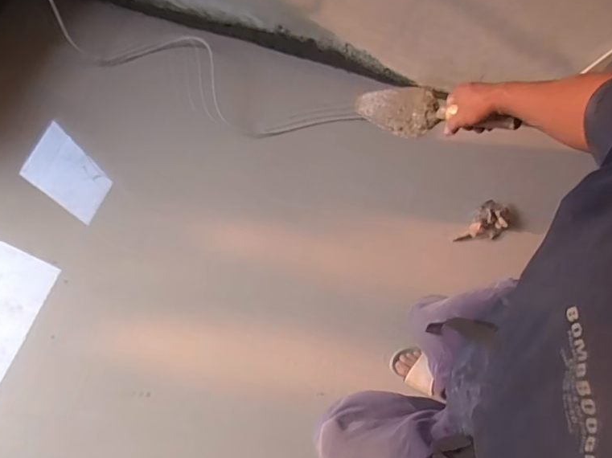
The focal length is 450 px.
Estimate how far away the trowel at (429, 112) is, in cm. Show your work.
Opposite edges: (361, 116), (512, 117)
Real size ≈ 25.8 cm
Apparent size = √((512 - 361)² + (117 - 116)²) = 151 px
Depth = focal length · real size / apparent size = 450 · 25.8 / 151 = 76.9 cm
